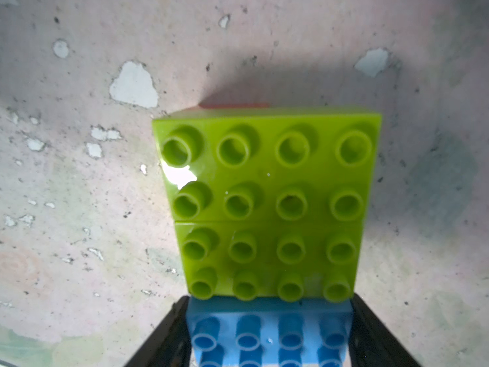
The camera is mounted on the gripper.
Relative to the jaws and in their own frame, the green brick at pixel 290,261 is one centimetre right, three centimetres up and one centimetre back.
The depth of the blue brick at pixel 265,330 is eight centimetres.
